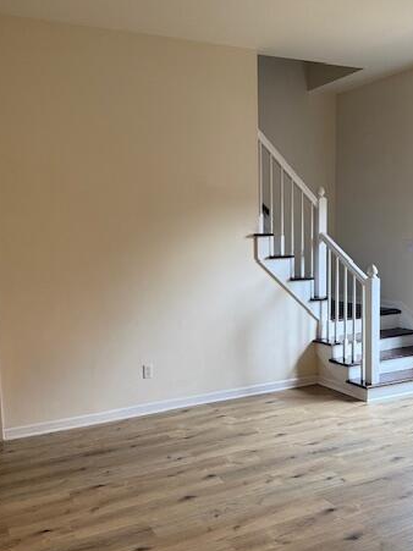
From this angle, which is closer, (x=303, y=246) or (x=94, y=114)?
(x=94, y=114)

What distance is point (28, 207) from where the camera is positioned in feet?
13.7

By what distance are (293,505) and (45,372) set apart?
2186 millimetres

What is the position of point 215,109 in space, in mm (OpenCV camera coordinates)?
(78, -1401, 4851)

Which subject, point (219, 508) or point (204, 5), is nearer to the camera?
point (219, 508)

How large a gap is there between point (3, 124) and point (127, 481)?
262 cm

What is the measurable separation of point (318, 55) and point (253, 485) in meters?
3.83

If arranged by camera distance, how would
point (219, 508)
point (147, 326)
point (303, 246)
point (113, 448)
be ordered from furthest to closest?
point (303, 246), point (147, 326), point (113, 448), point (219, 508)

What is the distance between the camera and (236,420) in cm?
442

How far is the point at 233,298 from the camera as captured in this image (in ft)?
16.4

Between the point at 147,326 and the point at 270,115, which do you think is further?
the point at 270,115

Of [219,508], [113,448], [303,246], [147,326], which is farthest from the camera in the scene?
[303,246]

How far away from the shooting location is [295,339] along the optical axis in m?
5.34

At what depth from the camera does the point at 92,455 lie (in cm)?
380

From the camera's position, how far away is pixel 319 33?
4.60 metres

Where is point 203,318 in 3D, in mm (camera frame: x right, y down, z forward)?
(-26, 374, 4865)

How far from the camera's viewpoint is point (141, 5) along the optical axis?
3936mm

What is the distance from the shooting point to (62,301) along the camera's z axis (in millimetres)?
4305

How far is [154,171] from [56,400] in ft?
6.49

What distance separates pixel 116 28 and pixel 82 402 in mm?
2885

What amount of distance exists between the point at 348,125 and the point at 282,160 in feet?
5.84

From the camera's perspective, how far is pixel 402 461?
3.57 meters

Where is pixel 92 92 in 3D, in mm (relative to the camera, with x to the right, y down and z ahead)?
(-865, -1383, 4349)
